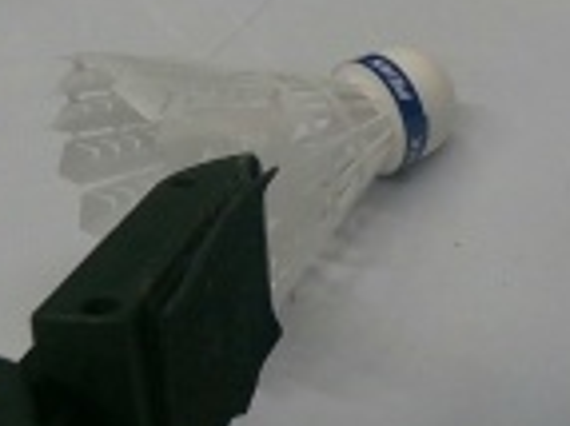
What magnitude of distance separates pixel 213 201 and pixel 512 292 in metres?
0.090

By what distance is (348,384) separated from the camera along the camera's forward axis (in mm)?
161

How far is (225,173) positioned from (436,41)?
0.144 m

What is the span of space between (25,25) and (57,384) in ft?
0.779

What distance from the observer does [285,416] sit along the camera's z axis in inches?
6.31

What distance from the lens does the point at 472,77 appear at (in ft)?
0.696

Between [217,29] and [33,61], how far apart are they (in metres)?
0.056

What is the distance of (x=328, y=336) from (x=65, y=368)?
0.327ft

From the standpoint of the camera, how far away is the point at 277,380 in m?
0.166

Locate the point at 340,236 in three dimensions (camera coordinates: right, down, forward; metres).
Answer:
(0.013, 0.005, 0.187)

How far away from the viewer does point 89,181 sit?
0.612ft

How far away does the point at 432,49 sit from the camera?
0.225m

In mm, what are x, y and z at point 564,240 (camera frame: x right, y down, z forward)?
(56, 6, 168)

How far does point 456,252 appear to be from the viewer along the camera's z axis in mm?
174

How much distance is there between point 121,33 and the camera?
0.895 feet

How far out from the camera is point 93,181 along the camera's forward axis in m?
0.186

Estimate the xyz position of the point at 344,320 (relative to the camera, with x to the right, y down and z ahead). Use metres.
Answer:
(0.012, 0.021, 0.171)

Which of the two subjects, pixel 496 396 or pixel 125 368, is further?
pixel 496 396
